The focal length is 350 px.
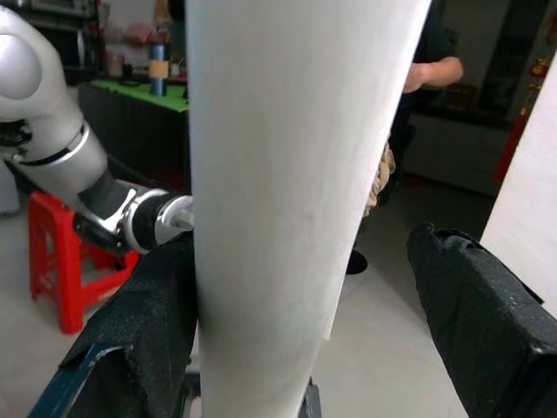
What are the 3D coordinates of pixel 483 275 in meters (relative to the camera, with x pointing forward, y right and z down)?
(0.069, 0.040, 0.014)

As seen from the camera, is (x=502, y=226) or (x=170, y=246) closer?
(x=170, y=246)

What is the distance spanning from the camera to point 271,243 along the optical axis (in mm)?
62

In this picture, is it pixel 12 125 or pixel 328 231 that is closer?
pixel 328 231

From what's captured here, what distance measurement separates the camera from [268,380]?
8.8 cm

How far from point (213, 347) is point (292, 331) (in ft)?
0.07

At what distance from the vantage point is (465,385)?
0.238 feet

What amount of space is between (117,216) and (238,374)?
11.39 inches

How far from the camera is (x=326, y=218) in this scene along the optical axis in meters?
0.06

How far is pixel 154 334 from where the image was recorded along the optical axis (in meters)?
0.06

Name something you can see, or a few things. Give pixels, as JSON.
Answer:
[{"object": "red stool", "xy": [52, 262]}, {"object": "person", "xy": [426, 70]}]

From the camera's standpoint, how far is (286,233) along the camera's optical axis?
0.06 m

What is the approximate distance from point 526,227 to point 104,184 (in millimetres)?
973

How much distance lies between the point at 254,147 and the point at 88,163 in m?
0.30

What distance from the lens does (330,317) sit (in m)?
0.09

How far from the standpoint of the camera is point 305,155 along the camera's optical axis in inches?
2.13

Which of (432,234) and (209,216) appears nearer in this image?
(209,216)

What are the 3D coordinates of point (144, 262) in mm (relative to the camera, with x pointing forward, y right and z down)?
(82, -32, 14)
